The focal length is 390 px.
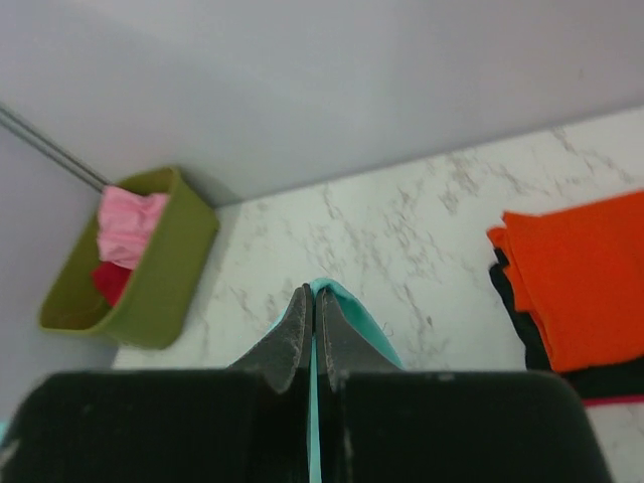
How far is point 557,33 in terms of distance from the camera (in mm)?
514

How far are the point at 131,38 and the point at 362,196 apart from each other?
1.523ft

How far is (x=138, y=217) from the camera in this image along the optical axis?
35.90 inches

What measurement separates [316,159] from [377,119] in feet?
0.517

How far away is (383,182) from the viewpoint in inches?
29.59

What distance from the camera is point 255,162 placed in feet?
2.677

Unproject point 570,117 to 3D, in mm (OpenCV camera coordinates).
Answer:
(398, -200, 620)

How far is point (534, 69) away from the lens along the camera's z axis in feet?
1.840

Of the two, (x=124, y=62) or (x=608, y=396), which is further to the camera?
(x=124, y=62)

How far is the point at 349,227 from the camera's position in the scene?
0.733m

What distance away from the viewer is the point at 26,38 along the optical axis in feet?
2.051

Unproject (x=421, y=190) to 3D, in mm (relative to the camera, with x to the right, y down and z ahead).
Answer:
(179, -92, 698)

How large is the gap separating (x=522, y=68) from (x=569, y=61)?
0.059 meters

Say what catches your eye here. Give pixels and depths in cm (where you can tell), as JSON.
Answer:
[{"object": "folded orange shirt", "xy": [579, 277], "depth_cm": 43.6}, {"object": "cloth", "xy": [362, 322]}]

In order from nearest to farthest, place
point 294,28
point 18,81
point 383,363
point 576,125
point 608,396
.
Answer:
point 383,363 → point 608,396 → point 294,28 → point 576,125 → point 18,81

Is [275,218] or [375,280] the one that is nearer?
[375,280]

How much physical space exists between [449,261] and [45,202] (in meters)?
0.832

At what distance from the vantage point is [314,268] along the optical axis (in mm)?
724
